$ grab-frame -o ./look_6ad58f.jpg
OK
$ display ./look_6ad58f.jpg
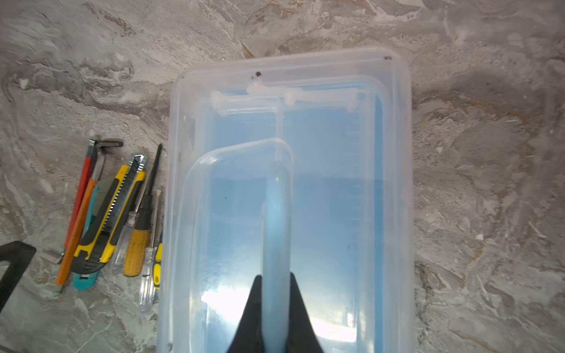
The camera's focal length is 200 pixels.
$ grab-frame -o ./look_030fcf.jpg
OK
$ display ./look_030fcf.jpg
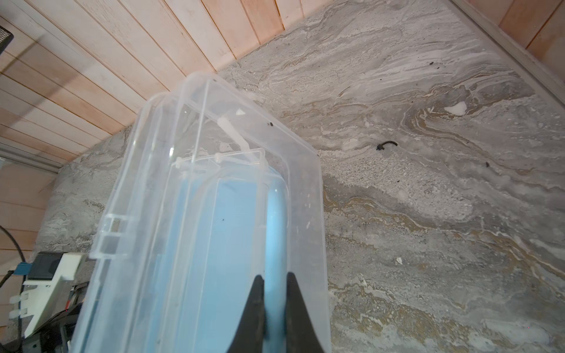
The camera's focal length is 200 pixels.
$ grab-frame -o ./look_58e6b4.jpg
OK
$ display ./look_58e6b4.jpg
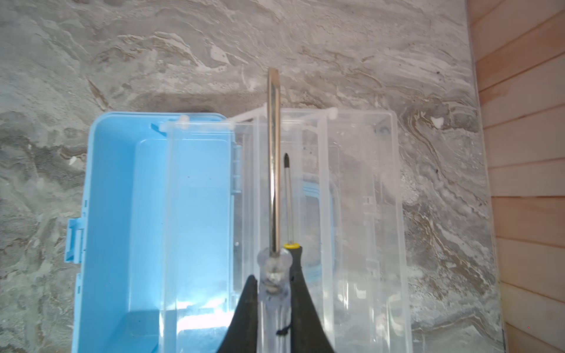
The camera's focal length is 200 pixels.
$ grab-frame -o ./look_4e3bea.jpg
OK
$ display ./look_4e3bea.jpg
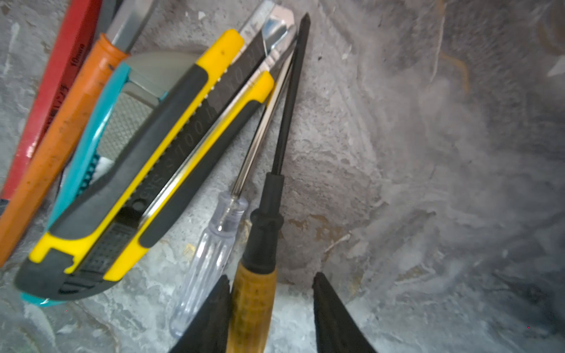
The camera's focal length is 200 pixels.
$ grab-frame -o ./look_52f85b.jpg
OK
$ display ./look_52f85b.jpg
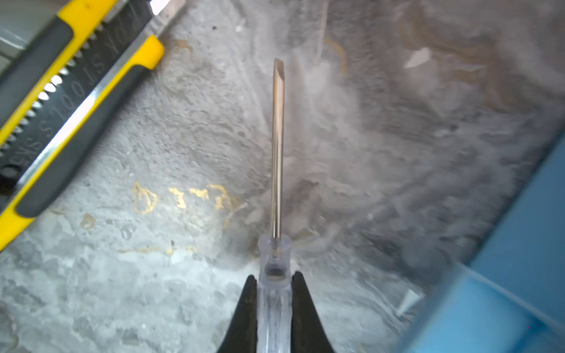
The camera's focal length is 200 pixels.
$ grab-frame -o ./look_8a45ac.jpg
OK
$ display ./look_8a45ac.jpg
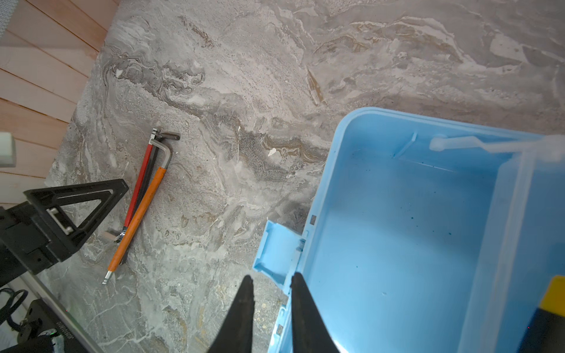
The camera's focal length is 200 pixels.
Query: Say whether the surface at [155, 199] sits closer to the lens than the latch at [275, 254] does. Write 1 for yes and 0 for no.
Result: 0
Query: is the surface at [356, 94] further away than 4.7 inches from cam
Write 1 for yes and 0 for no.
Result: 1
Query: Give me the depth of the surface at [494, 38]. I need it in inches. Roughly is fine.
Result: 8 inches
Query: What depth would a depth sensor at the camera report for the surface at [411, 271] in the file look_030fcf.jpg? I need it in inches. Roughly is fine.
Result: 8 inches
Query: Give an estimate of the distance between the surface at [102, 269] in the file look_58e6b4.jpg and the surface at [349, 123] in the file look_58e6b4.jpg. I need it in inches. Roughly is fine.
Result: 14 inches
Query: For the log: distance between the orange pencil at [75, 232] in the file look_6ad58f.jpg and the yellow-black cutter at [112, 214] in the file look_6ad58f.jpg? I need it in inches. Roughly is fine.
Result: 3 inches
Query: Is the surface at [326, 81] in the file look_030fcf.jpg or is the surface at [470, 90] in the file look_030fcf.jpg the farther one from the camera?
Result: the surface at [326, 81] in the file look_030fcf.jpg
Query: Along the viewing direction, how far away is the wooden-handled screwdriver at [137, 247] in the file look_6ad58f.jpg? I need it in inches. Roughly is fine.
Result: 10 inches
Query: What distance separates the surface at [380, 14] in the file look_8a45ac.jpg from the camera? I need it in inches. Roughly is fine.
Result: 10 inches
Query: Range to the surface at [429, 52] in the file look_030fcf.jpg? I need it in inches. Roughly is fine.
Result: 11 inches
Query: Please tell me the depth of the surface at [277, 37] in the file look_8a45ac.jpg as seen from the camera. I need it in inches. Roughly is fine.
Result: 11 inches
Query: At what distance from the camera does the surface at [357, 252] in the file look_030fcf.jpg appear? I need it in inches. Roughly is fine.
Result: 9 inches
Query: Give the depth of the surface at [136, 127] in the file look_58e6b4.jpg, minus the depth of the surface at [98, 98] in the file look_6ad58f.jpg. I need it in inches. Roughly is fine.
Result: -2 inches
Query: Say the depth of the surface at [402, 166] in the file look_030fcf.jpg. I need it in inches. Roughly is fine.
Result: 10 inches
